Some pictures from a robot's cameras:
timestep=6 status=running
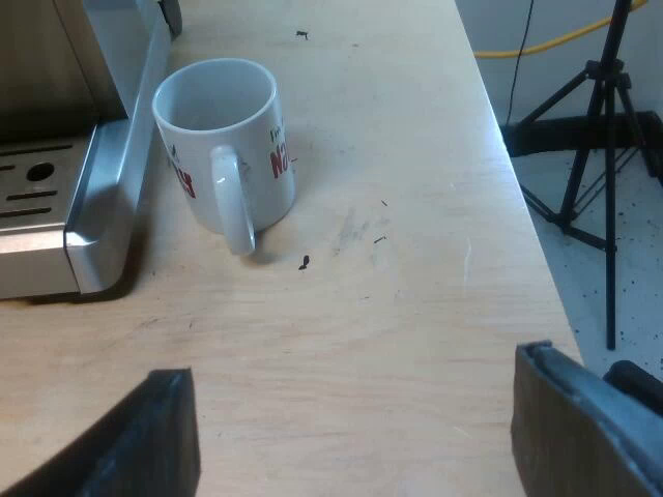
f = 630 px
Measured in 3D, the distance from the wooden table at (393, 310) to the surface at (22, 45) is 12 inches.
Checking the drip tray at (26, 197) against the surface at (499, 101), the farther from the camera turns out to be the surface at (499, 101).
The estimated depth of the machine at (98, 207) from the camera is 16 inches.
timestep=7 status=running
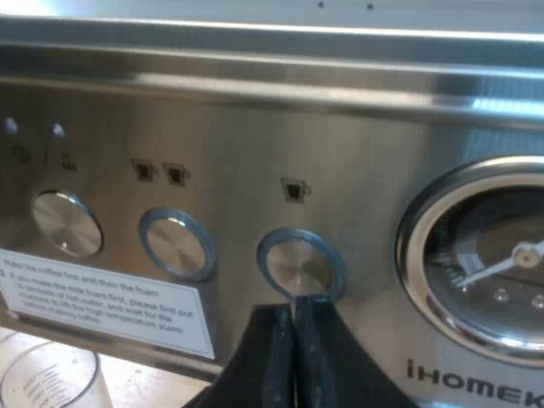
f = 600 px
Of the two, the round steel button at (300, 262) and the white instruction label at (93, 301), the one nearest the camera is the round steel button.
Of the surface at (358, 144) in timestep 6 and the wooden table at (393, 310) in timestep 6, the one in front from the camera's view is the wooden table at (393, 310) in timestep 6.
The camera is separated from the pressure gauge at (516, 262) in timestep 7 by 4 inches.
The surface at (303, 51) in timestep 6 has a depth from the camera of 24 inches.
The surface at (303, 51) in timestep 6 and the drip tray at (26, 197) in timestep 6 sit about 12 inches from each other.
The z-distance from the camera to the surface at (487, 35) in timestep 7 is 4 inches.
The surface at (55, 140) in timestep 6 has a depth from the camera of 18 inches.
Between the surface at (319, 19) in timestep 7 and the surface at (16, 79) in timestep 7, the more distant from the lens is the surface at (16, 79) in timestep 7.
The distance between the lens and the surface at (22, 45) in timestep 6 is 17 inches.
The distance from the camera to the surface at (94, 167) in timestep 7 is 5 inches.
